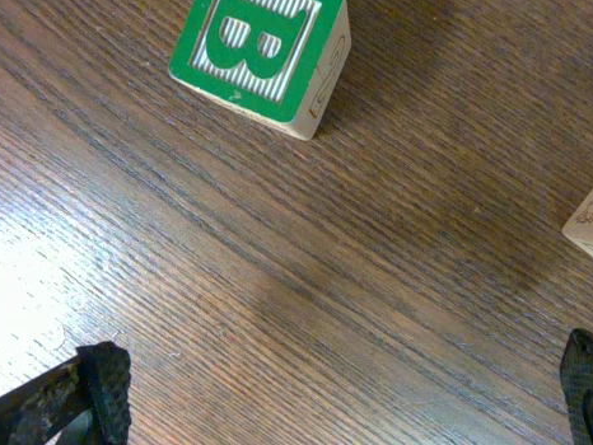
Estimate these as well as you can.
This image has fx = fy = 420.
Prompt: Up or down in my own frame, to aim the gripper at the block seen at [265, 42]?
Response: up

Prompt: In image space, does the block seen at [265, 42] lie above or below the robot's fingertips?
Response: above

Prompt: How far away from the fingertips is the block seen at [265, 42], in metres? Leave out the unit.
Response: 0.07

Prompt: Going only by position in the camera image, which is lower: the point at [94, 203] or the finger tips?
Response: the finger tips

